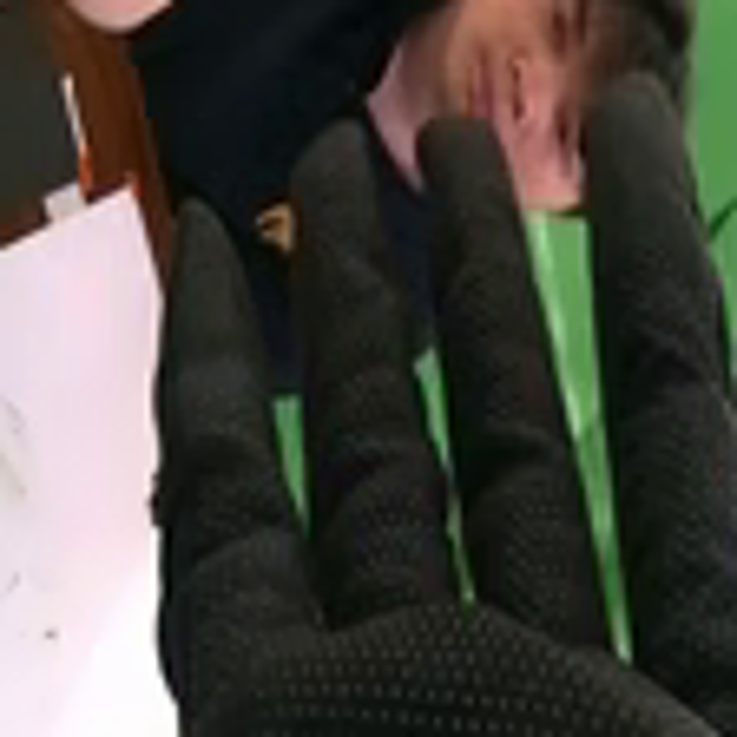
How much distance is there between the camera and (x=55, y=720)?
0.30 metres

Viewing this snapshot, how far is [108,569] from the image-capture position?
355mm

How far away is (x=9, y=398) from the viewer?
0.31m

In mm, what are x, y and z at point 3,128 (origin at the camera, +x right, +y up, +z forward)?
(-156, 59, 339)

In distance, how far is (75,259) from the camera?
1.256 feet

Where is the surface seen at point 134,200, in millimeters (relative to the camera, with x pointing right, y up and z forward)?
(-142, 59, 476)

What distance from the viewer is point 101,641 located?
339 millimetres

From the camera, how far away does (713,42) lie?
53.19 inches

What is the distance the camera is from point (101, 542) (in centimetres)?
35.5

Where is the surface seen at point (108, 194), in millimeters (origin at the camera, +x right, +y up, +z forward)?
(-144, 56, 437)

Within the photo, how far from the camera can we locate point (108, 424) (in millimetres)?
382

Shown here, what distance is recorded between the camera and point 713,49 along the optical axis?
1.35 metres
